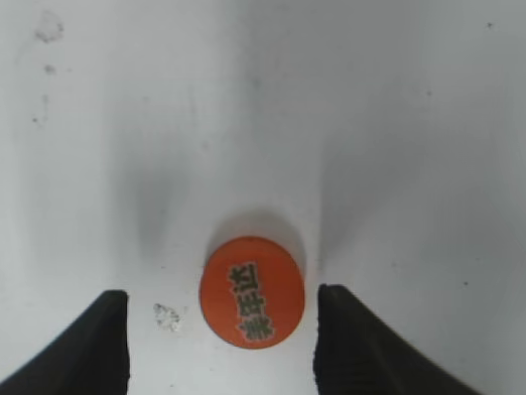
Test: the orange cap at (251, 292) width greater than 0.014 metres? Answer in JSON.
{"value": true}
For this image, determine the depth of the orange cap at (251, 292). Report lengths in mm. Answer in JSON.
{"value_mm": 129}
